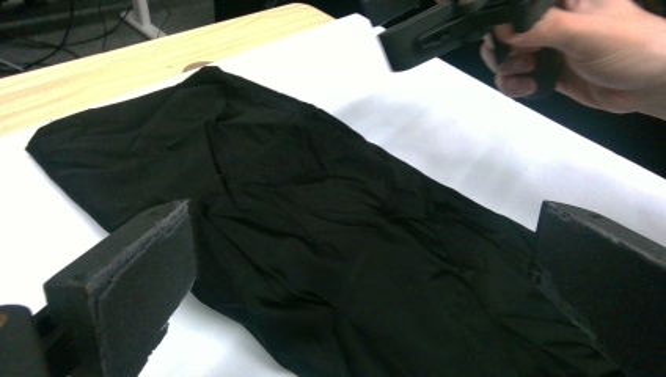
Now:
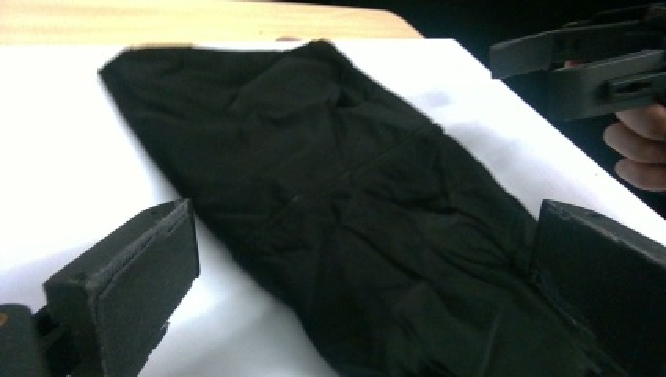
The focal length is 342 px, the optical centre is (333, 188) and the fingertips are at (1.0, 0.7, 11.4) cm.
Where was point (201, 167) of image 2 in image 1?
[113, 199]
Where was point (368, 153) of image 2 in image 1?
[246, 152]
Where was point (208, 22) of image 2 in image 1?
[118, 73]
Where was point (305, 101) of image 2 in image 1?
[196, 123]
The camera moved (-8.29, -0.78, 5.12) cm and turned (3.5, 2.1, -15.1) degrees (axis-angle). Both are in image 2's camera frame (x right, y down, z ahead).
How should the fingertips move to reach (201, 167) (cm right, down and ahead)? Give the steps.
In image 1: (113, 199)
Lens distortion: small
Without the rotation = (113, 199) rotated by (-3.5, -2.1, 15.1) degrees = (97, 159)
Parallax in x = 97 − 201 = -104 px
Pixels from centre = 97 − 333 = -236 px
Depth = (focal length × move right − pixels from centre × move ahead) / parallax = (342 × (-8.29) − (-236) × 5.12) / (-104) = (-2835.18 − (-1208.32)) / (-104) = -1626.86 / (-104) = 15.6 cm
Right of the camera = (x − centre x) × depth / focal length = (201 − 333) × 15.6 / 342 = -6.0 cm
Down from the camera = (y − centre y) × depth / focal length = (167 − 188) × 15.6 / 342 = -1.0 cm
Offset = (right, down, depth) − fingertips = (-6.0, -1.0, 15.6) − (1.0, 0.7, 11.4) = (-7.0, -1.7, 4.2) cm
Would closing now pinch that exact spot? no
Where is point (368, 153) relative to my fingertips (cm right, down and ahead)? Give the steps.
In image 1: (246, 152)
Lens distortion: small
Without the rotation = (246, 152) rotated by (-3.5, -2.1, 15.1) degrees = (243, 149)
Parallax in x = 243 − 368 = -125 px
Pixels from centre = 243 − 333 = -90 px
Depth = (focal length × move right − pixels from centre × move ahead) / parallax = (342 × (-8.29) − (-90) × 5.12) / (-125) = (-2835.18 − (-460.8)) / (-125) = -2374.38 / (-125) = 19.0 cm
Right of the camera = (x − centre x) × depth / focal length = (368 − 333) × 19.0 / 342 = 1.9 cm
Down from the camera = (y − centre y) × depth / focal length = (153 − 188) × 19.0 / 342 = -1.9 cm
Offset = (right, down, depth) − fingertips = (1.9, -1.9, 19.0) − (1.0, 0.7, 11.4) = (0.9, -2.6, 7.6) cm
Would closing now pinch that exact spot? no
